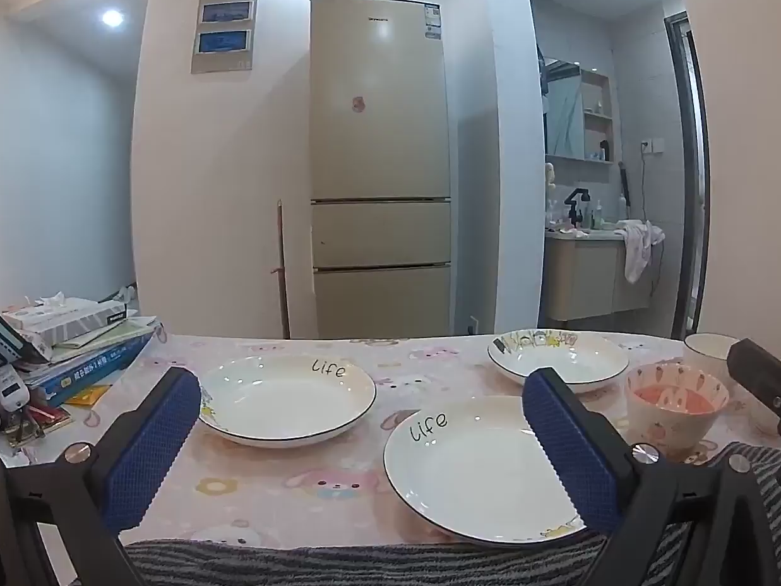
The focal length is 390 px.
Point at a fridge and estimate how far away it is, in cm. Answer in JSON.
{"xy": [379, 98], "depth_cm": 133.5}
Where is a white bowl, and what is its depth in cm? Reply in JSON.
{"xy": [259, 400], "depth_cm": 42.0}
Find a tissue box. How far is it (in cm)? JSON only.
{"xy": [55, 322], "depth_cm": 41.7}
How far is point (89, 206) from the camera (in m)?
2.926
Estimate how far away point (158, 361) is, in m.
0.508
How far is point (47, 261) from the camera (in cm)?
229.0
